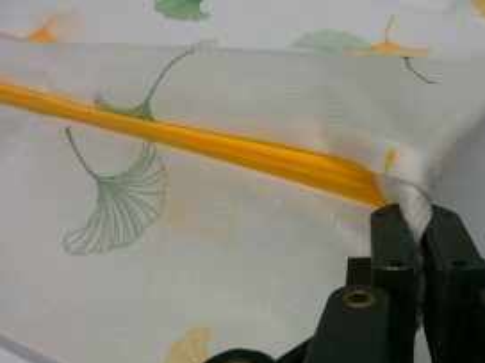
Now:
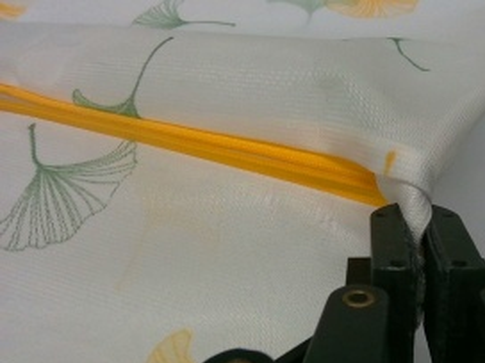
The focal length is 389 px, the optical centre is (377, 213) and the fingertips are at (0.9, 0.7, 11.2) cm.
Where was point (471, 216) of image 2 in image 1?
[482, 240]
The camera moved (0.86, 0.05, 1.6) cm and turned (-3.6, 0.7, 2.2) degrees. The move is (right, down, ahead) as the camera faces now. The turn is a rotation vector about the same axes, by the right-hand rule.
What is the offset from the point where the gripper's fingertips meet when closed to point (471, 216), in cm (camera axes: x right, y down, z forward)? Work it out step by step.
Same point in image 1: (482, 240)
Lens distortion: small
With the camera's turn undone = (482, 240) rotated by (3.6, -0.7, -2.2) degrees = (477, 212)
Parallax in x = 477 - 471 = 6 px, too small to triangulate
Depth by eye ~ 16.0 cm
Right of the camera = (x - centre x) * depth / focal length = (471 - 377) * 16.0 / 389 = 3.9 cm
Down from the camera = (y - centre y) * depth / focal length = (216 - 213) * 16.0 / 389 = 0.1 cm
Offset = (right, down, depth) - fingertips = (3.9, 0.1, 16.0) - (0.9, 0.7, 11.2) = (3.0, -0.6, 4.8) cm
Between the fingers? no
